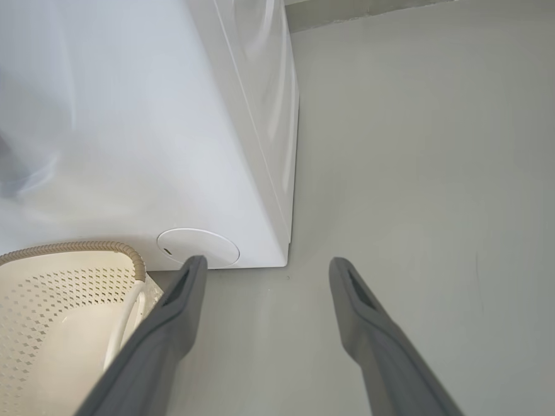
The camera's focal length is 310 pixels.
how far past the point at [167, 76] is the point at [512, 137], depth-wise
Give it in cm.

Roughly 27.7cm.

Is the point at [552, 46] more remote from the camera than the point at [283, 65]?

Yes

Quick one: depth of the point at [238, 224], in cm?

Looks like 33.6cm.

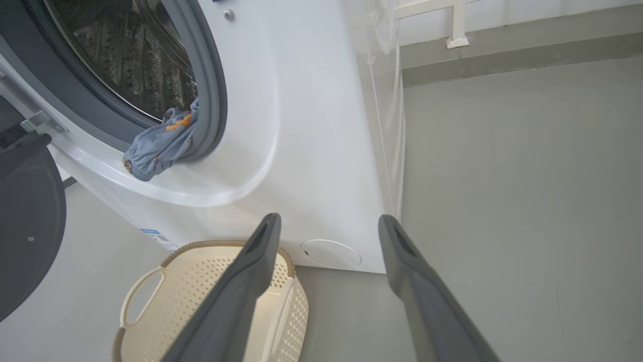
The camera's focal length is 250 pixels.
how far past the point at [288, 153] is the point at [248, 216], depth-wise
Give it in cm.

Roughly 12.0cm.

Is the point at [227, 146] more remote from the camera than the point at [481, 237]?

No

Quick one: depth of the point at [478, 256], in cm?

Looks like 41.0cm.

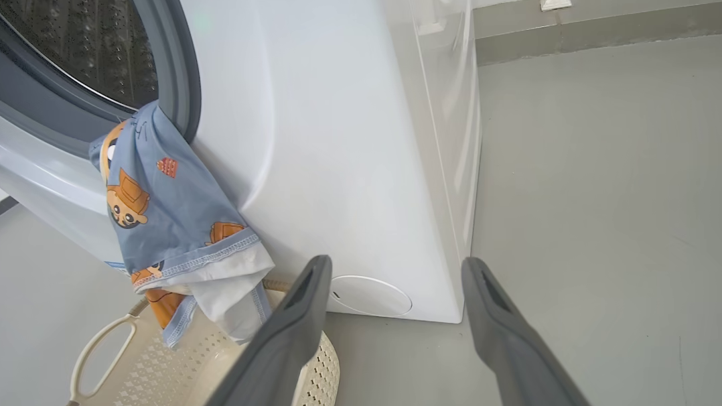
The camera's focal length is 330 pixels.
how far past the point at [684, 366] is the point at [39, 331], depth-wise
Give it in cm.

Roughly 40.9cm.

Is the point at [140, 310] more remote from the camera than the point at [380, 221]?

Yes

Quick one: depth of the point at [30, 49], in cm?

Looks like 37.0cm.

